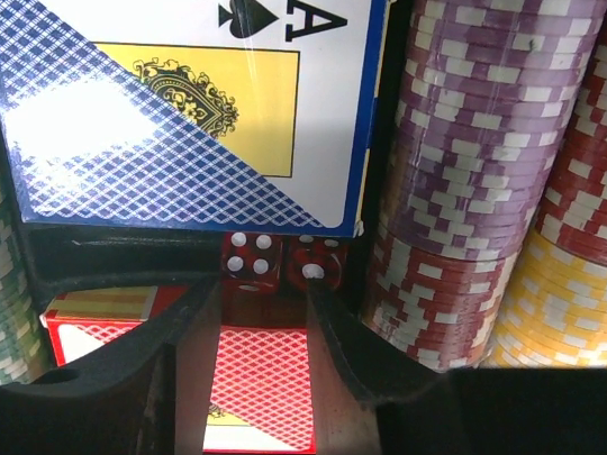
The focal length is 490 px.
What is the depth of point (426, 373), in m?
0.076
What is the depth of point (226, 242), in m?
0.147
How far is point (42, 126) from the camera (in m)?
0.118
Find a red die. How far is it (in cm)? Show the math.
Position in the image: (252, 252)
Opposite edges: (221, 260), (279, 264)
Size in the image = √((279 - 221)² + (264 - 260)²) = 58 px
True size ≈ 1.8 cm
Depth = focal length × true size / size in the image = 490 × 1.8 / 58 = 15.2 cm
